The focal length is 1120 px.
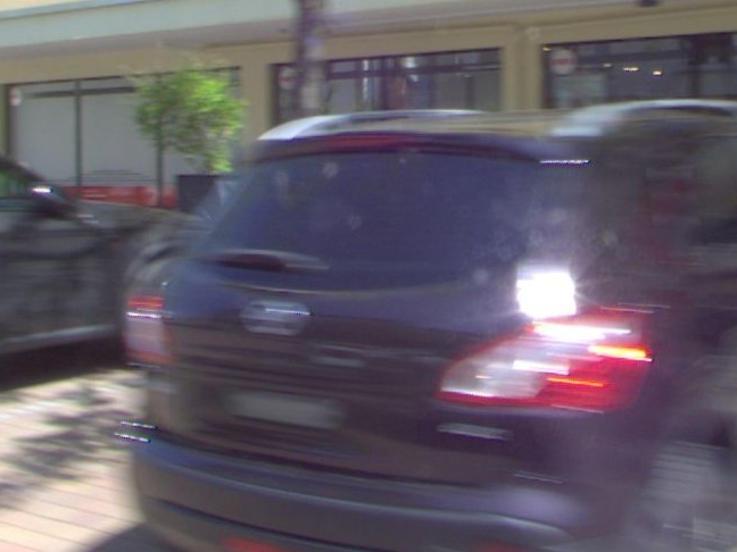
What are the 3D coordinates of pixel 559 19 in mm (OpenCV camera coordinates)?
(2368, -3058, 13496)

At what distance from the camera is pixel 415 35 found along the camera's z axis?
14.7 metres

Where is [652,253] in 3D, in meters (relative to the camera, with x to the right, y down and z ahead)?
(0.74, -0.06, 2.86)

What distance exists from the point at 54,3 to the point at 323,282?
692 inches

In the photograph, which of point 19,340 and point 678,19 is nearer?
point 19,340

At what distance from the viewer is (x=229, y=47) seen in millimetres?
16694

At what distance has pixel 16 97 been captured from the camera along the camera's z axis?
20.2 meters

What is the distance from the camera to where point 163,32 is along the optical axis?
48.5ft

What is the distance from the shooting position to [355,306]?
2.77 meters

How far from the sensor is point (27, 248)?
22.7 feet

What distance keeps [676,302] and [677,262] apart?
114mm

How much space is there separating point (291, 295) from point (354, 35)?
42.5ft

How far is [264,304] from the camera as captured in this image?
2.81 metres

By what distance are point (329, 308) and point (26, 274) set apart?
455 centimetres

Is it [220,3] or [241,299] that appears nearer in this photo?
[241,299]

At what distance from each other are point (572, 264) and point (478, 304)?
293mm

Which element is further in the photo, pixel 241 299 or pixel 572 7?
pixel 572 7

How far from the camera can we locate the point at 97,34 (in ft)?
50.6

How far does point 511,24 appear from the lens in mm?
13863

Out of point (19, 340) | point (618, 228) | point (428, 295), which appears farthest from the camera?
point (19, 340)

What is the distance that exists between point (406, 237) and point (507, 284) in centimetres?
97

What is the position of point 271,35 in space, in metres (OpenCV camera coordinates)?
(-1.38, -3.31, 15.86)

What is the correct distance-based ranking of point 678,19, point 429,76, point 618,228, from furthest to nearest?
point 429,76 → point 678,19 → point 618,228
